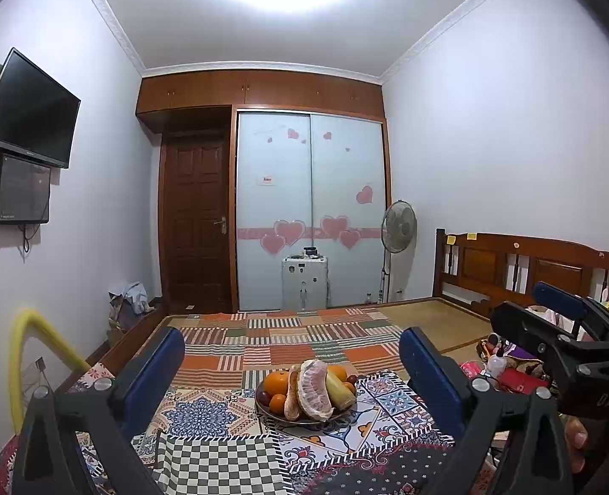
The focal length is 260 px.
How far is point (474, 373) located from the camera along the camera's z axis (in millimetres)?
721

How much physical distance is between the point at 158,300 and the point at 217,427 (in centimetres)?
279.0

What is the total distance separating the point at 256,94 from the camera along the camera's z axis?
7.065ft

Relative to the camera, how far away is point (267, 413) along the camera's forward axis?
1.227 feet

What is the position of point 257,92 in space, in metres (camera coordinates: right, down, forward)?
(-0.431, -1.493, 2.152)

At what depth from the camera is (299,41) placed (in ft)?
5.840

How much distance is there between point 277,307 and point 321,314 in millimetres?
928

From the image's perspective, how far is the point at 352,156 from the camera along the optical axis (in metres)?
2.410

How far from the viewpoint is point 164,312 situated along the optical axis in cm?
134.7

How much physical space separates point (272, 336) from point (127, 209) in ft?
6.130

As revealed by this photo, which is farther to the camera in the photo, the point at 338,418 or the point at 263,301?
the point at 263,301

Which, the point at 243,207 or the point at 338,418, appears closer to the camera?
the point at 338,418

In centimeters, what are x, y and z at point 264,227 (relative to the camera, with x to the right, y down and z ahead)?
(-36.1, -18.1, 231.0)

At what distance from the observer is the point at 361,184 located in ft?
8.027

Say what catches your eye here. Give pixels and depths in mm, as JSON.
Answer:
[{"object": "pale pink peeled pomelo", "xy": [314, 390], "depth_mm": 390}, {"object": "dark bowl", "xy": [275, 412], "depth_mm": 381}, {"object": "patchwork tablecloth", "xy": [225, 460], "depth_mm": 274}, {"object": "yellow-green fruit", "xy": [338, 390], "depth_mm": 392}]

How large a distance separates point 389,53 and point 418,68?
358 mm

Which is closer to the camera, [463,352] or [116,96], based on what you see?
[463,352]

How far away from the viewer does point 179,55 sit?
1755 mm
